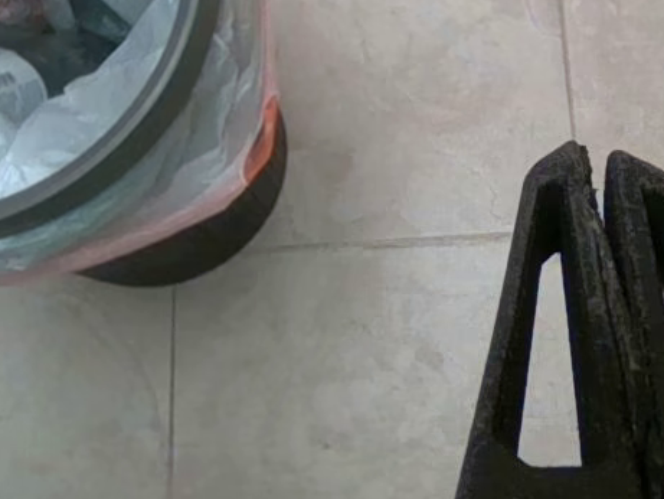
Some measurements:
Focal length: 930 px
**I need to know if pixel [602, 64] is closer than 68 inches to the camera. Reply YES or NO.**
YES

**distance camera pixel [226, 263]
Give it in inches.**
Pixel [226, 263] sits about 28.6 inches away.

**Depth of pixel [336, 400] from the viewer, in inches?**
Somewhere near 27.2 inches.

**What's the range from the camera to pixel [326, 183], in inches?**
Somewhere near 28.4 inches.

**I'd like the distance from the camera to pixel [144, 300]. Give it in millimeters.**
Roughly 731 millimeters.

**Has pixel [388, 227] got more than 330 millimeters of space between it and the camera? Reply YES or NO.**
YES

